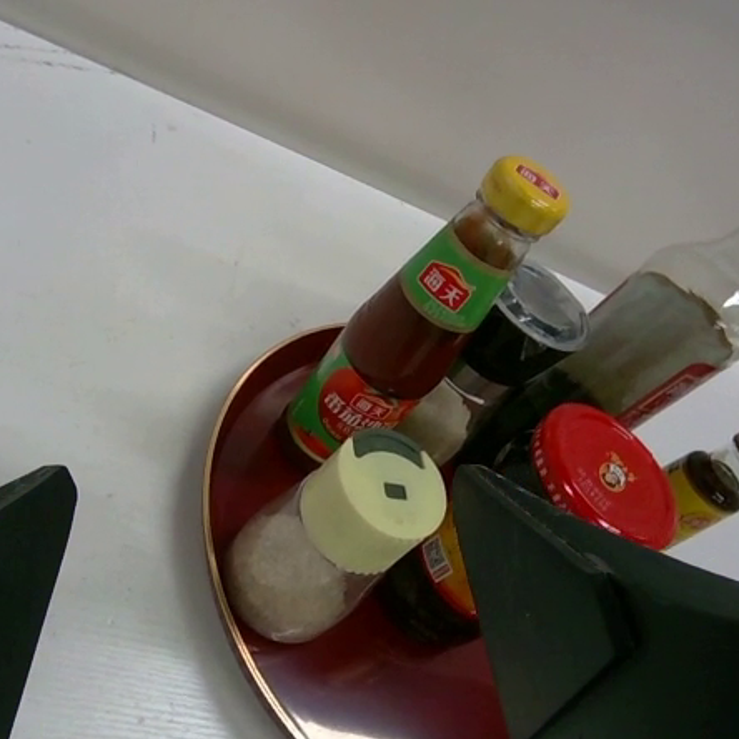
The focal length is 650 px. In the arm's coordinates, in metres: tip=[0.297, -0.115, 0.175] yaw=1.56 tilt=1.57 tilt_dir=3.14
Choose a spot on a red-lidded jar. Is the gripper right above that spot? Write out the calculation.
Red-lidded jar: at (580, 461)
Spot straight below the gripper: (99, 680)
Offset right in the image ≈ 0.140 m
Offset up in the image ≈ 0.060 m
Image right, in the arm's axes = (cos(yaw), sin(yaw)) = (cos(1.56), sin(1.56)) = (0.011, 1.000)
Image up, in the arm's axes = (-sin(yaw), cos(yaw)) = (-1.000, 0.011)
Move = offset right × image right + offset up × image up = 0.140 × (0.011, 1.000) + 0.060 × (-1.000, 0.011) = (-0.058, 0.141) m
Target = tip + move = (0.297, -0.115) + (-0.058, 0.141) = (0.239, 0.026) m
Distance to move = √((-0.058)² + 0.141²) = 0.152 m
Lined up (within 0.02 m)? 0.152 ≥ 0.02, so no
